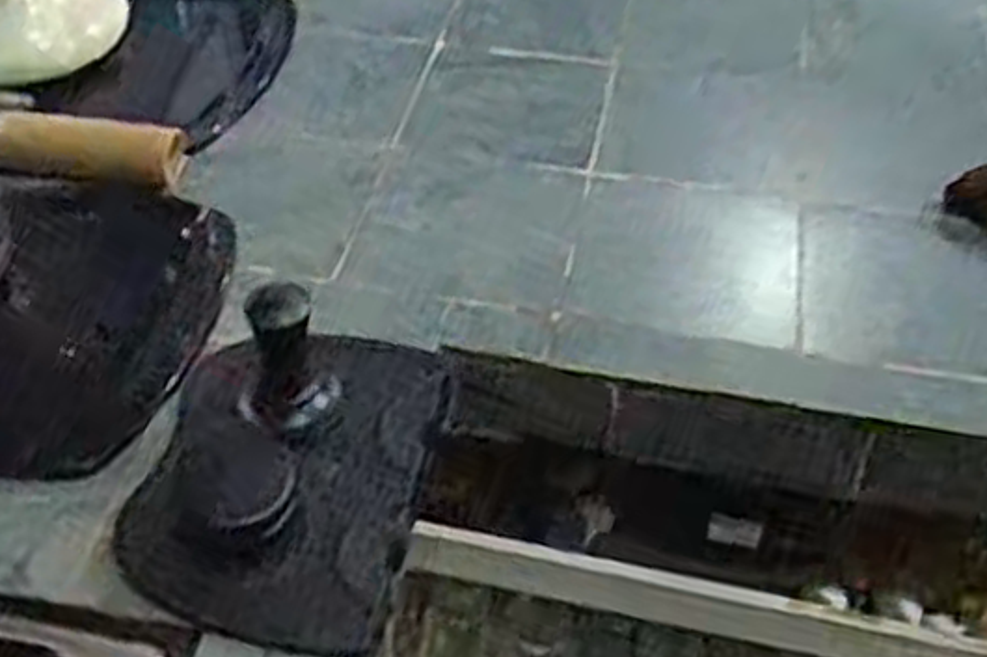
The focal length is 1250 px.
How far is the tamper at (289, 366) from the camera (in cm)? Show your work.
Edge pixels: (291, 281), (291, 434)
Actual size ≈ 8.7 cm
Size in pixels = 434 - 281 = 153 px
Distance from the camera = focal length · actual size / size in pixels = 1250 · 8.7 / 153 = 71.1 cm
